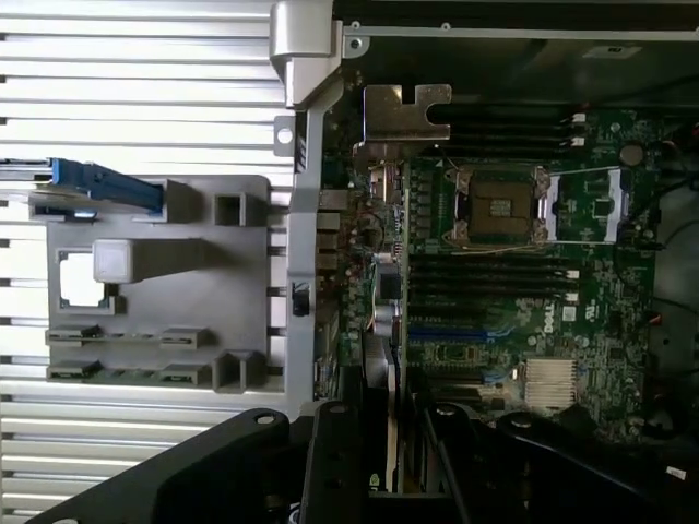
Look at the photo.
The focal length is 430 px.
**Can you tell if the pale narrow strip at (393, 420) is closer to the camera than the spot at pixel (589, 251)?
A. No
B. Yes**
B

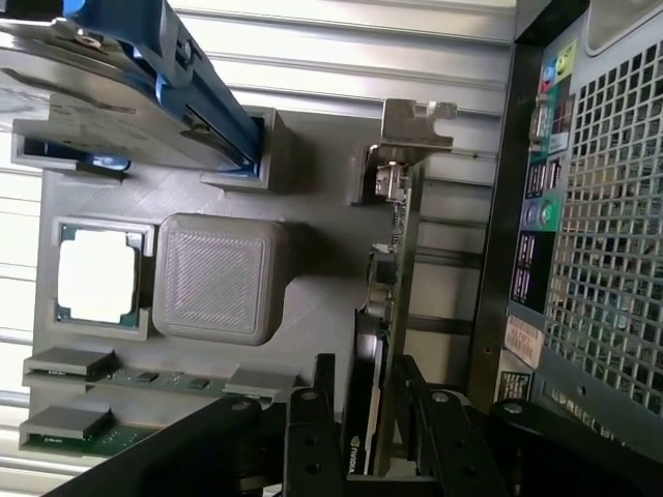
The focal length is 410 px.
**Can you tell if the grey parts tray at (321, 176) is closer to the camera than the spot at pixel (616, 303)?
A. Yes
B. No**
B

